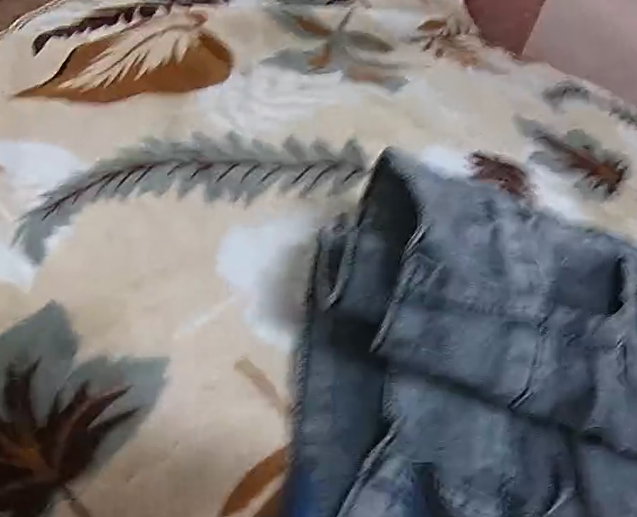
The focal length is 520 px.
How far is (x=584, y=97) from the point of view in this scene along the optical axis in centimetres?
58.5

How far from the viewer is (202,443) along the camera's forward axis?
199 millimetres

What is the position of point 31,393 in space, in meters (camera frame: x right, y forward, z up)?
(-0.124, 0.194, -0.053)

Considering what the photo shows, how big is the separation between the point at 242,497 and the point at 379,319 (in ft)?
0.31

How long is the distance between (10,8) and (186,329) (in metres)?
0.41

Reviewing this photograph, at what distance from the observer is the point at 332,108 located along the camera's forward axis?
14.84 inches

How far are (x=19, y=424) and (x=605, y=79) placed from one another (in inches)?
29.49

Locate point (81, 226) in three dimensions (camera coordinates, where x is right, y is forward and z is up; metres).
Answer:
(-0.125, 0.256, 0.021)

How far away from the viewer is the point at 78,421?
0.19m

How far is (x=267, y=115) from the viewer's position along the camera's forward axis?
0.35m

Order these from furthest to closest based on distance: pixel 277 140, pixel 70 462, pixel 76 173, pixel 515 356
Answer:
pixel 277 140 > pixel 76 173 > pixel 515 356 > pixel 70 462

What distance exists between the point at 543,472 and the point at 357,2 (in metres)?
0.50

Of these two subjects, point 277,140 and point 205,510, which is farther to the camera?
point 277,140

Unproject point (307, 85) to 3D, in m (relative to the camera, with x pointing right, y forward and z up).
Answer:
(-0.010, 0.391, 0.136)

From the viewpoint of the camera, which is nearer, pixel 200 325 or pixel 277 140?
pixel 200 325

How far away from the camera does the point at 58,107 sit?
31.1 cm

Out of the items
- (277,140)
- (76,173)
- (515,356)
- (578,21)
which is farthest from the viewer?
(578,21)

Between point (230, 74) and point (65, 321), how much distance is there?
0.23m

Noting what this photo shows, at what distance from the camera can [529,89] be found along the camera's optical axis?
54.1 centimetres

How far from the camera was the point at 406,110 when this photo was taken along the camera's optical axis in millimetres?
406

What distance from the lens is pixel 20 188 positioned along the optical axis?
0.861ft

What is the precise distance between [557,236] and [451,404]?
106 mm

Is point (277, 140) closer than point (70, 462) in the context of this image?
No
